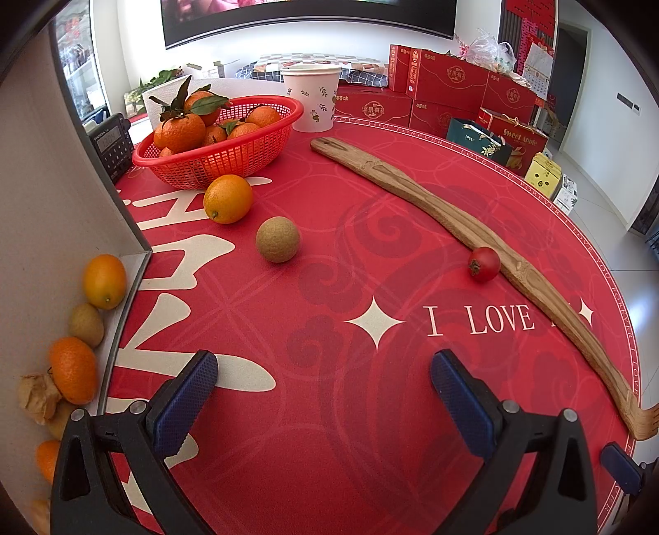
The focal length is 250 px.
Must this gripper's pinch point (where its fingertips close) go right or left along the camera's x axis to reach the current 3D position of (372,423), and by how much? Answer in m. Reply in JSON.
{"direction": "right", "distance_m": 0.021}

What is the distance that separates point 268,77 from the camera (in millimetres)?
984

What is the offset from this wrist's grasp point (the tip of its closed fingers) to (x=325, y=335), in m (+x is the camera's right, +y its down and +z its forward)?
(0.001, -0.009, -0.010)

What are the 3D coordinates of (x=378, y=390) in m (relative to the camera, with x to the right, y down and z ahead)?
(0.025, 0.049, 0.104)

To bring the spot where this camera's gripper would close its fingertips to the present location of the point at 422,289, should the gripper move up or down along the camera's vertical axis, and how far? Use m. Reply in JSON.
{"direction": "up", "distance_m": 0.030}

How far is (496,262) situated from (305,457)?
0.145 meters

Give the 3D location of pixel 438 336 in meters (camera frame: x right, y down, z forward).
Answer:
(0.059, 0.028, 0.118)

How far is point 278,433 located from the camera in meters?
0.093

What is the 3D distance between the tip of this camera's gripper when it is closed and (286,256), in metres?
0.053

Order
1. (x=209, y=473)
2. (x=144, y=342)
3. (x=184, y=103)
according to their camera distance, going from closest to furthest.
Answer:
(x=209, y=473) < (x=144, y=342) < (x=184, y=103)

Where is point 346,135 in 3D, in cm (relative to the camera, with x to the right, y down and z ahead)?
(2.7, -16.9, 25.8)

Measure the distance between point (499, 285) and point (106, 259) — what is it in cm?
24.7

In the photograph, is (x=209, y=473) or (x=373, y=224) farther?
(x=373, y=224)

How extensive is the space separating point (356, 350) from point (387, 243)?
7.4 centimetres

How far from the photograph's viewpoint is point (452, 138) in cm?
92.5

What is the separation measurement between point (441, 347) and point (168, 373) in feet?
0.456

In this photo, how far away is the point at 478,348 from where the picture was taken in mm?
113

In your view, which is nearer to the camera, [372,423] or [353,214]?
[372,423]

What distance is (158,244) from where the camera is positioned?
159 mm

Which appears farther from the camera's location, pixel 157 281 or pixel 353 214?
pixel 353 214

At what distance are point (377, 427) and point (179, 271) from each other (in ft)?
0.469

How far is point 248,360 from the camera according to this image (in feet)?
0.368

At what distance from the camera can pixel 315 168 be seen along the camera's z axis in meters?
0.210

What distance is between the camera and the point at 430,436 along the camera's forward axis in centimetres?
9.0

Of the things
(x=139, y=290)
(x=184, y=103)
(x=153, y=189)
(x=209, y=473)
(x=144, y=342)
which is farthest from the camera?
(x=153, y=189)

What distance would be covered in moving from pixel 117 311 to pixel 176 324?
51 mm

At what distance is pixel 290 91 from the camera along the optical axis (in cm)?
22.3
